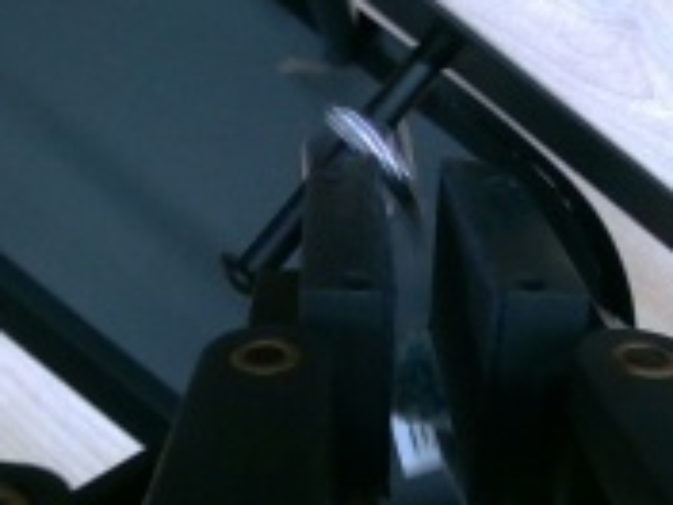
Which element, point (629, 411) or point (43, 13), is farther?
point (43, 13)

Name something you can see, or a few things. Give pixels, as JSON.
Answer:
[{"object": "small metal ring", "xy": [365, 139]}]

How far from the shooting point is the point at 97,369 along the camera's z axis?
29.8cm

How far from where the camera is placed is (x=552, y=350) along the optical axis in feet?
0.254

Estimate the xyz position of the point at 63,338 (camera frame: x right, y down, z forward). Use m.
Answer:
(-0.097, 0.030, 0.298)

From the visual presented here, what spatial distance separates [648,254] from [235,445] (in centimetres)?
25.5

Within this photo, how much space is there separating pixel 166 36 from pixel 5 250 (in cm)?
9.5

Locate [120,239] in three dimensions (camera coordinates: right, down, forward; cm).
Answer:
(-7.6, -0.5, 29.4)

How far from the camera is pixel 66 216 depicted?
0.295 metres

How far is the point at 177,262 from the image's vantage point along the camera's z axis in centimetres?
29.4

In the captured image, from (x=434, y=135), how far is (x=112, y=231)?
0.118 m

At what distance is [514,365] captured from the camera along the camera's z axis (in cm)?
7.8

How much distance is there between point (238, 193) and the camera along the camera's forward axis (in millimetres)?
291

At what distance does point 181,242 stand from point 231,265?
0.029 metres

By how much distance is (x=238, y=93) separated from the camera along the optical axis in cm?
28.9

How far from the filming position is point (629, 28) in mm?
285
